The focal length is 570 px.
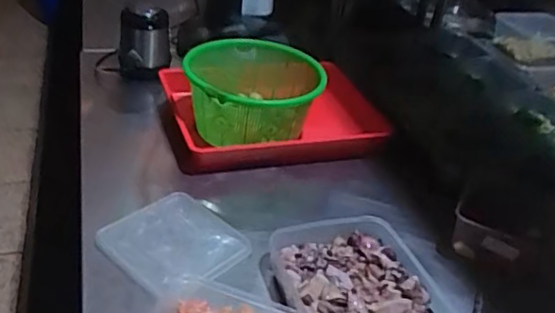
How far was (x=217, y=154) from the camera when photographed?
3.298 ft

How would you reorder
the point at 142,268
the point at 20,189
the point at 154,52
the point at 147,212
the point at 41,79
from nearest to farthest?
the point at 142,268 → the point at 147,212 → the point at 154,52 → the point at 20,189 → the point at 41,79

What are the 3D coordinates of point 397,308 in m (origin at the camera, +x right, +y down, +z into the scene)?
(0.154, 0.195, 0.739)

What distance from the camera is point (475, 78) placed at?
1.416m

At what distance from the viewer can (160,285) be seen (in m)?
0.755

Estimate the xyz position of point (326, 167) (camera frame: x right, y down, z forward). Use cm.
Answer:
(8.7, 2.1, 104.1)

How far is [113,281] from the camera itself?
0.762 m

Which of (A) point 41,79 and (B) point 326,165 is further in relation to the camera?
(A) point 41,79

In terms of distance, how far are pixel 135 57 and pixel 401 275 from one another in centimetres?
69.6

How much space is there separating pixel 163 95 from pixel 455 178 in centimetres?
56.9

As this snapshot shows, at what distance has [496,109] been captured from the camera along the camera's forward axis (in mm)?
1234

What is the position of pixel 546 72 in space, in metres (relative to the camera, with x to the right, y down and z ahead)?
(0.620, -0.193, 1.371)

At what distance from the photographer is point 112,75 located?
1.170 m

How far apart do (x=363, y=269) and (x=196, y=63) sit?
56.5 cm

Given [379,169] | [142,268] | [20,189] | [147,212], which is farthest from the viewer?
[20,189]

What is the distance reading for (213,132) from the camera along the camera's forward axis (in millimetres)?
1068

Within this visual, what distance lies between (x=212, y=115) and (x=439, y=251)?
0.441 metres

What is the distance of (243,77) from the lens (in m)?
1.174

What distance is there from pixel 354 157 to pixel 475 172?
0.678ft

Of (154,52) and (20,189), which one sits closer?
(154,52)

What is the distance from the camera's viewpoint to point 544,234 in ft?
3.084

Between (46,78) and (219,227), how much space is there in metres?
2.043
